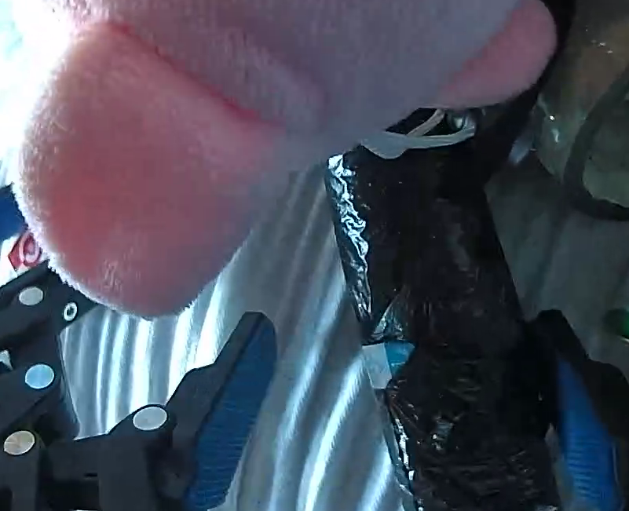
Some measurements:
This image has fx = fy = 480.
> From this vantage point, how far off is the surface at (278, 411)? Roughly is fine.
0.13 meters
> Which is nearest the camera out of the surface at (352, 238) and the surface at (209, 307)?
the surface at (352, 238)
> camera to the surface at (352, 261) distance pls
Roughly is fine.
0.11 meters
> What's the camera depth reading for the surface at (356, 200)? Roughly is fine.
0.11 meters
